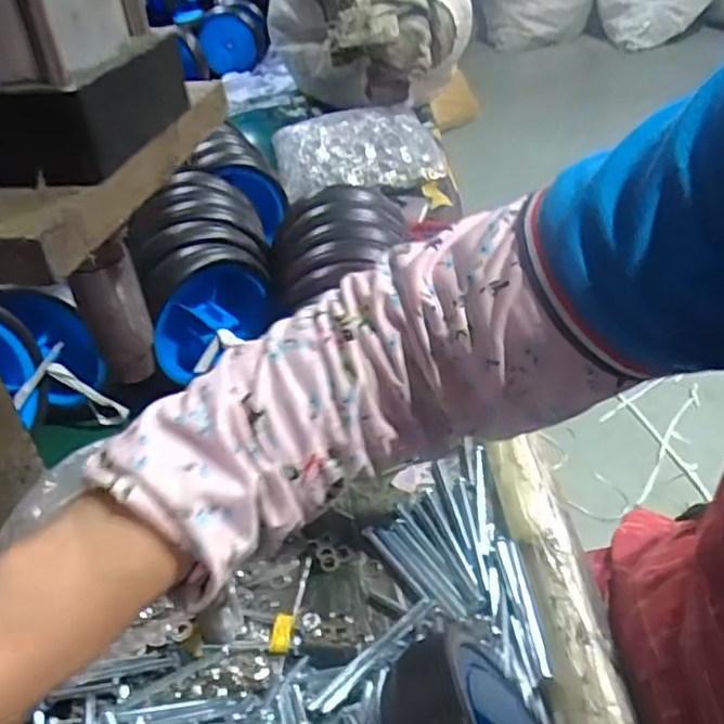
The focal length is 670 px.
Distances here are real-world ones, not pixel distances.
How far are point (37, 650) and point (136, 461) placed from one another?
0.255 ft

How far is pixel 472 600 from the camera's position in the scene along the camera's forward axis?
0.427 m

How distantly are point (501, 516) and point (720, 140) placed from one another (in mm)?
306

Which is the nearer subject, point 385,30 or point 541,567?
point 541,567

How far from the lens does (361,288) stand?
0.313m

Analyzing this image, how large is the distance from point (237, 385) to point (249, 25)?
139.6 cm

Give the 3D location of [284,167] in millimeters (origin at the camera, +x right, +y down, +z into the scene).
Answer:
(-111, -279, 969)

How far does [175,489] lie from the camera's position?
0.270 m

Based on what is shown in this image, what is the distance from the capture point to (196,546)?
270 millimetres

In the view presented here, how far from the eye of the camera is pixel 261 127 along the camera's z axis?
1224 millimetres

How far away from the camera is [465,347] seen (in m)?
0.288

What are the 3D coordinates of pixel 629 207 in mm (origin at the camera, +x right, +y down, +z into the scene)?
(98, -57, 248)

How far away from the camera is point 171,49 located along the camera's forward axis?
23.3 centimetres

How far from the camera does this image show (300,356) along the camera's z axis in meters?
0.303

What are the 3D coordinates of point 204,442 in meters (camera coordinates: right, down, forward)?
(-0.066, 0.034, 0.281)

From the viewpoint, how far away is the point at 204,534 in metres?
0.270

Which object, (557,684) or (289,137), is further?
(289,137)

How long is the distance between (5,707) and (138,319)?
0.153 m

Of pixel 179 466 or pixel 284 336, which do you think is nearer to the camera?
pixel 179 466

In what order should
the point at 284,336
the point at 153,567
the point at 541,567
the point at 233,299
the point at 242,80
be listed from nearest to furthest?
the point at 153,567, the point at 284,336, the point at 541,567, the point at 233,299, the point at 242,80

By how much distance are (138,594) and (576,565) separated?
0.278 m

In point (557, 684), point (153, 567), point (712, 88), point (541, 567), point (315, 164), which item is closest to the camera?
point (712, 88)

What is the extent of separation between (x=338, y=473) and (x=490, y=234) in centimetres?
12.7
